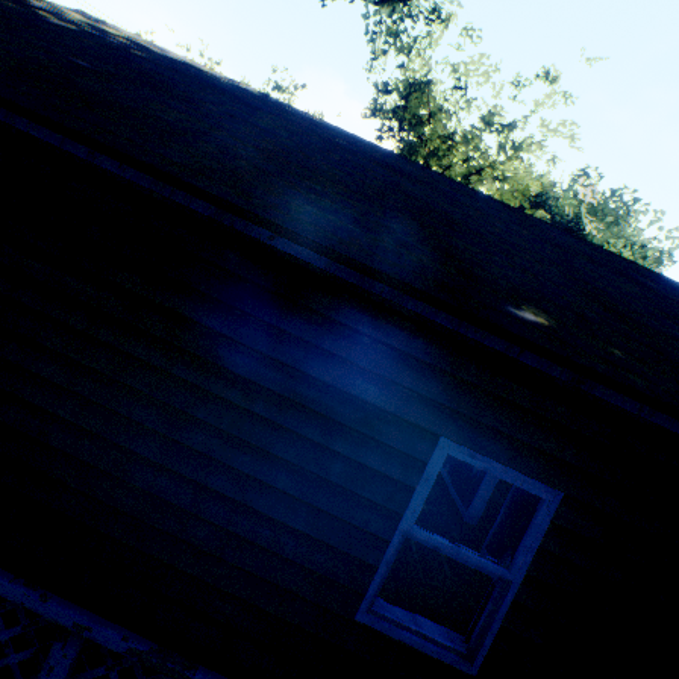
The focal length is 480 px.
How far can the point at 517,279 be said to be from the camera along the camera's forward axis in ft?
11.6

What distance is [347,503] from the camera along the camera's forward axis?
398 cm

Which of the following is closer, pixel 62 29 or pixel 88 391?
pixel 88 391

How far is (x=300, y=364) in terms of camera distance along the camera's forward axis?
3.84m

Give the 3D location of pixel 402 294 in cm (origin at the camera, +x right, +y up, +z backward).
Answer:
(33, 24, -254)

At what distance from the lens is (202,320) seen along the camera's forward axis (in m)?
3.81

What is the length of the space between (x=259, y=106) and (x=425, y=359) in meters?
4.69

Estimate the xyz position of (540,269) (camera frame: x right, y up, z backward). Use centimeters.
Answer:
(179, 64, -431)

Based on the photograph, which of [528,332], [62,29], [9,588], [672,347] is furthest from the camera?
[62,29]

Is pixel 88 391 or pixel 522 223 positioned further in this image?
pixel 522 223

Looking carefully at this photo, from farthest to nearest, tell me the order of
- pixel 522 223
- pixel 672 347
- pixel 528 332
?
pixel 522 223, pixel 672 347, pixel 528 332

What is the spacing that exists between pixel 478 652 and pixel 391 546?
3.52ft

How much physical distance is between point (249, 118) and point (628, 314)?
4178mm

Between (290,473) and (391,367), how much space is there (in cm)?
116

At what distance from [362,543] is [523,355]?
223 cm

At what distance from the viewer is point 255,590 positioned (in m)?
4.08

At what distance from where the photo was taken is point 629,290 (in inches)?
215

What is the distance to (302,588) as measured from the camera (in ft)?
13.4

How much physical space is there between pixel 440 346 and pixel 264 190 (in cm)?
184

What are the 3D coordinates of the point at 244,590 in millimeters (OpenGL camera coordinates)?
(-755, -1967, -4086)

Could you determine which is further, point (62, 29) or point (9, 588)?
point (62, 29)

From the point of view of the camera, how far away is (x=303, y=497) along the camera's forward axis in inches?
157

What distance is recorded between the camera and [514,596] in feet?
13.3
